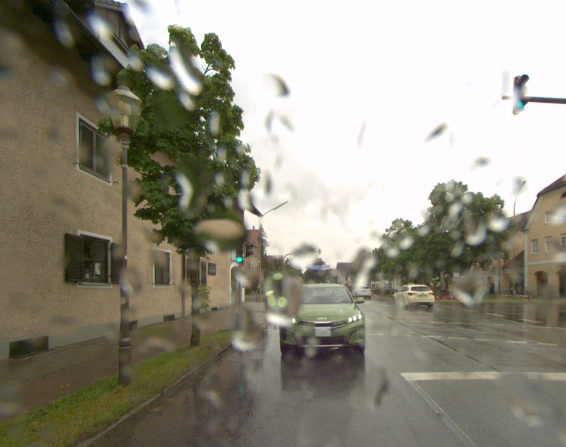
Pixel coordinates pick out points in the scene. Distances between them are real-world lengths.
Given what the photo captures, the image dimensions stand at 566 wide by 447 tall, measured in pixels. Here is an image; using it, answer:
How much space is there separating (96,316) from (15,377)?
11.3 ft

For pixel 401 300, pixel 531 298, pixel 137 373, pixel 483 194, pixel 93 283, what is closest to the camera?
pixel 137 373

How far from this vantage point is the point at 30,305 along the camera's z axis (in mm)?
7814

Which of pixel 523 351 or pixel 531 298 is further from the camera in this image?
pixel 531 298

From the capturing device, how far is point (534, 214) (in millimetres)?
38745

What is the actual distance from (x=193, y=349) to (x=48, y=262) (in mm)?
3810

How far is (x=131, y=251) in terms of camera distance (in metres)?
11.7

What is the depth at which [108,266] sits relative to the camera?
10.5 m

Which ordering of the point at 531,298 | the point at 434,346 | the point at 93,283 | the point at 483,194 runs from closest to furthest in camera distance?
the point at 434,346
the point at 93,283
the point at 531,298
the point at 483,194

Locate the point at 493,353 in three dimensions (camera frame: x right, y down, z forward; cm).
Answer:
(492, 298, 745)

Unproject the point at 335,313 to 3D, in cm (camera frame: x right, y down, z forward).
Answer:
(111, 183, 703)

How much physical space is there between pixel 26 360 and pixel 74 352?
0.90m

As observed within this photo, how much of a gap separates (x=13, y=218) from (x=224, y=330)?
646 cm

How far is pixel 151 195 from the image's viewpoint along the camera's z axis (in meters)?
7.23

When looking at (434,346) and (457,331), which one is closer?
(434,346)

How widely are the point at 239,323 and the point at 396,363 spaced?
322 inches

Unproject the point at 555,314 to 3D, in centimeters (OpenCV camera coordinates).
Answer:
(2870, 928, 3365)

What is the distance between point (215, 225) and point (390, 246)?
2675 inches

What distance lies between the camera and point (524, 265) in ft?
132

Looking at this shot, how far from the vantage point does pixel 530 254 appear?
38.9 metres

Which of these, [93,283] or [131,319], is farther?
[131,319]

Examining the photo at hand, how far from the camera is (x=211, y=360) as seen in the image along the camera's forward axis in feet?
23.4

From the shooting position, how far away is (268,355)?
7885 mm
